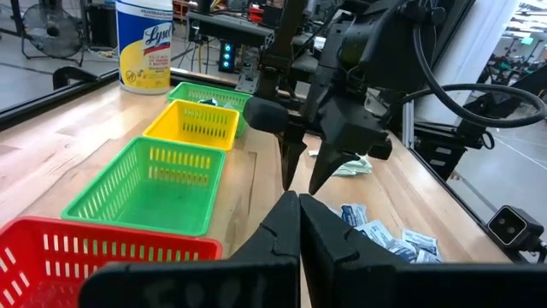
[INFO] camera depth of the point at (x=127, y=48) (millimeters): 584
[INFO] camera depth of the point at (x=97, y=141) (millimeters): 450
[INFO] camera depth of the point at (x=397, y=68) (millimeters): 222
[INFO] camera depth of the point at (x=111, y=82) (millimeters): 661
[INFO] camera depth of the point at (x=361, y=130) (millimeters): 240
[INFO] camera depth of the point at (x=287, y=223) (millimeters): 78
